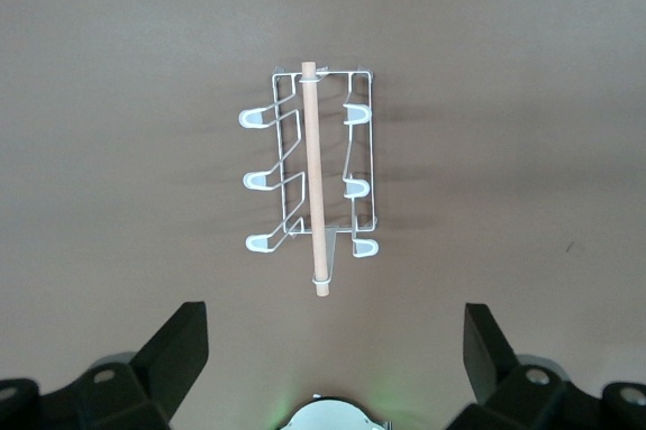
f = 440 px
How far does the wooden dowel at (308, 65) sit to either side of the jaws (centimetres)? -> left: 4.2
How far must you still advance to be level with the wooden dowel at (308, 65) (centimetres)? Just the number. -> 26.5
